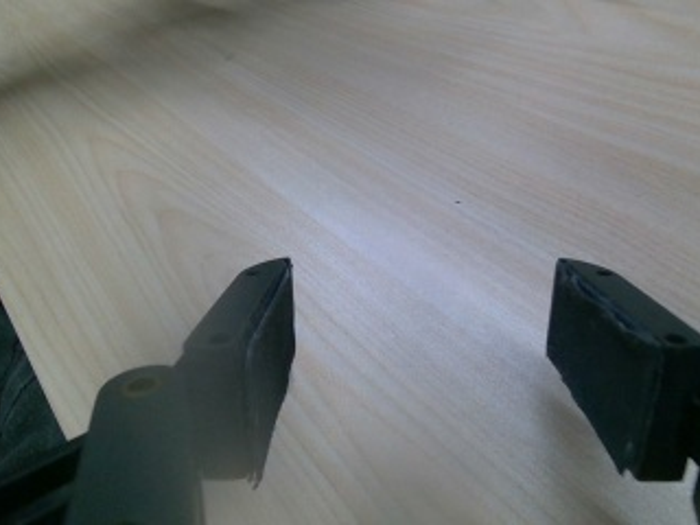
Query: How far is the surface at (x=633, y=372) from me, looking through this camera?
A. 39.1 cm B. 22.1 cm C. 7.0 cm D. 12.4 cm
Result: C
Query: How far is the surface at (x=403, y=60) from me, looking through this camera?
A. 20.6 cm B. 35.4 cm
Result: A
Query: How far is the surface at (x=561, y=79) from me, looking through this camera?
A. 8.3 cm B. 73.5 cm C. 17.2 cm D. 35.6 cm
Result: C
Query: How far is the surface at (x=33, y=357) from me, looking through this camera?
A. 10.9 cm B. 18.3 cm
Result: B
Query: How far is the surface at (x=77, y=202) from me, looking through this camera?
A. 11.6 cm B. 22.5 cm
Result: B
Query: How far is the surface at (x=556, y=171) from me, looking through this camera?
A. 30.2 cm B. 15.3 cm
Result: B
